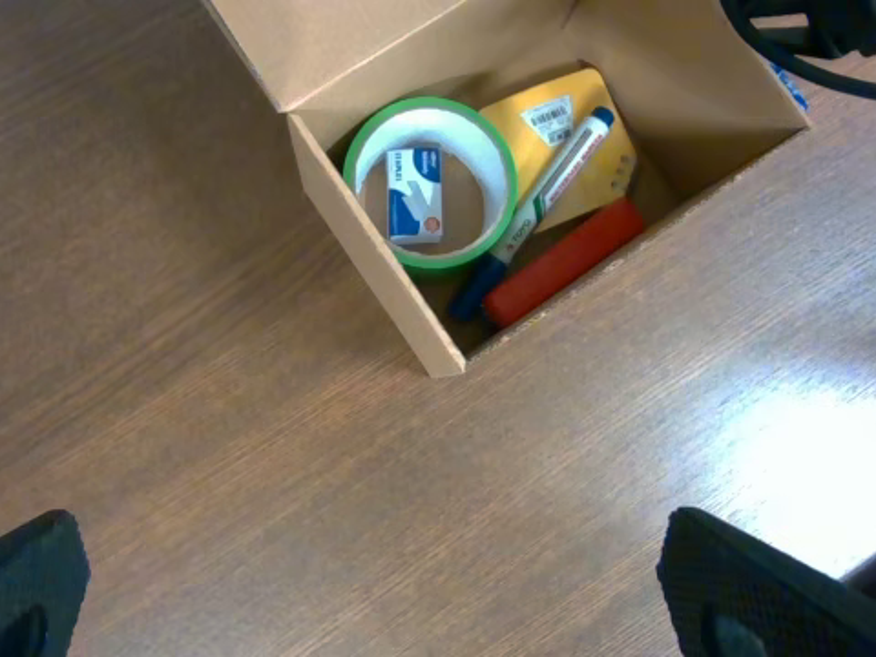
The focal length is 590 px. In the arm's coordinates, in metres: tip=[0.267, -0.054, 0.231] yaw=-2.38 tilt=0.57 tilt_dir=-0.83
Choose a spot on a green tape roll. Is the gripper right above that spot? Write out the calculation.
Green tape roll: at (422, 119)
Where the gripper would land: (372, 437)
Offset right in the picture ≈ 0.025 m
Offset up in the picture ≈ 0.168 m
Picture right, in the arm's axes = (cos(yaw), sin(yaw)) = (cos(-2.38), sin(-2.38)) = (-0.724, -0.690)
Picture up, in the arm's axes = (-sin(yaw), cos(yaw)) = (0.690, -0.724)
Move = offset right × picture right + offset up × picture up = 0.025 × (-0.724, -0.690) + 0.168 × (0.690, -0.724) = (0.098, -0.139) m
Goal = tip + move = (0.267, -0.054) + (0.098, -0.139) = (0.365, -0.193) m
Length of the move = √(0.098² + (-0.139)²) = 0.170 m
Lined up (within 0.02 m)? 0.170 ≥ 0.02, so no
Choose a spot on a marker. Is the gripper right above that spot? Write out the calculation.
Marker: at (581, 146)
Where the gripper would land: (372, 437)
Offset right in the picture ≈ 0.117 m
Offset up in the picture ≈ 0.165 m
Picture right, in the arm's axes = (cos(yaw), sin(yaw)) = (cos(-2.38), sin(-2.38)) = (-0.724, -0.690)
Picture up, in the arm's axes = (-sin(yaw), cos(yaw)) = (0.690, -0.724)
Move = offset right × picture right + offset up × picture up = 0.117 × (-0.724, -0.690) + 0.165 × (0.690, -0.724) = (0.029, -0.200) m
Goal = tip + move = (0.267, -0.054) + (0.029, -0.200) = (0.296, -0.254) m
Length of the move = √(0.029² + (-0.200)²) = 0.202 m
Lined up (within 0.02 m)? 0.202 ≥ 0.02, so no
